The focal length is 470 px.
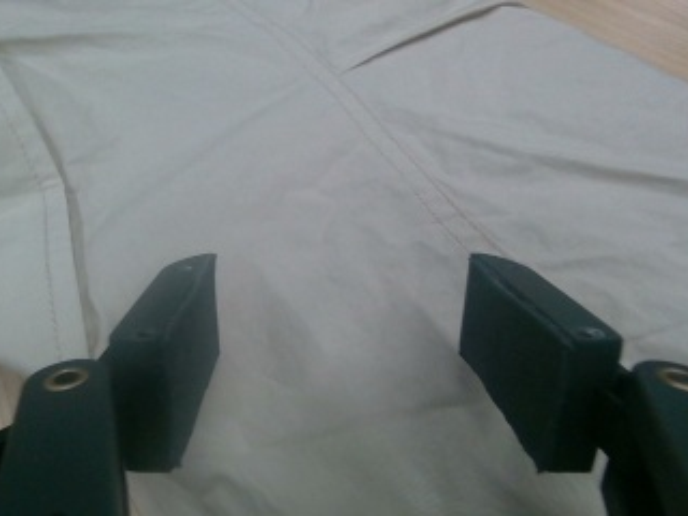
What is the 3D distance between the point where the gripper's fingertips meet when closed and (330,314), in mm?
12

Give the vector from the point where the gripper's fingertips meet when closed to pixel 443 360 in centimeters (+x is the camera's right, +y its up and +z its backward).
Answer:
(2.5, -1.6, -0.2)

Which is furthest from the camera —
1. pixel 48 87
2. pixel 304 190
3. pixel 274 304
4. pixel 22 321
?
pixel 48 87

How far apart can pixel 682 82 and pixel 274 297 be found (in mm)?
161

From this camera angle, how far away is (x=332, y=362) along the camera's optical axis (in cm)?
11.6

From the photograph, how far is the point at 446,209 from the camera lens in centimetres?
14.1

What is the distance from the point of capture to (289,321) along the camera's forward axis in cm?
12.1

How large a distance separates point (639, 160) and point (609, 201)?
0.072ft

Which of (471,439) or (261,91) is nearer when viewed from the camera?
(471,439)

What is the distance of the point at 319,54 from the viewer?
0.18 metres

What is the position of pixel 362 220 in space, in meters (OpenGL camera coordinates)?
(0.005, 0.011, -0.139)

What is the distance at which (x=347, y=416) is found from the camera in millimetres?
108

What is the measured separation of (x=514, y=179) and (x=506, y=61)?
5.9 centimetres

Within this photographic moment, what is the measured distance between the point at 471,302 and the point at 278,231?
64 millimetres

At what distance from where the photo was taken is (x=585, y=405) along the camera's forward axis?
6.9 centimetres

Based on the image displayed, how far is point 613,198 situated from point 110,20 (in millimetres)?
200

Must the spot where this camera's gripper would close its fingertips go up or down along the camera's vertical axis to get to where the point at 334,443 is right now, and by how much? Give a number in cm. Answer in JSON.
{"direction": "down", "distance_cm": 3.3}

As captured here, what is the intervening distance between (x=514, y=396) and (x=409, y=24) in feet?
0.53

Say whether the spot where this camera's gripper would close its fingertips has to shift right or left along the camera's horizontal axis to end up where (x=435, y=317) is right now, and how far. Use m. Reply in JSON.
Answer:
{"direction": "right", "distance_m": 0.025}

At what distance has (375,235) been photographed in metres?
0.14

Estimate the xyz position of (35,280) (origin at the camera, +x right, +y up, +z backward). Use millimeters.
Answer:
(-70, -5, -100)

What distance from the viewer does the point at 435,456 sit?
10.3 cm

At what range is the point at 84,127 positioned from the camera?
15.4 centimetres

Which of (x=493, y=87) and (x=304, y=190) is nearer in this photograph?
(x=304, y=190)

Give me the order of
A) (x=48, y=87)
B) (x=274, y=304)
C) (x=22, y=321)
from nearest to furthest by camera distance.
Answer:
(x=22, y=321), (x=274, y=304), (x=48, y=87)

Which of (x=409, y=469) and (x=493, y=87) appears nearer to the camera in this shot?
(x=409, y=469)

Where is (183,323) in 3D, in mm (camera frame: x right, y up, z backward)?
(-26, -10, -72)
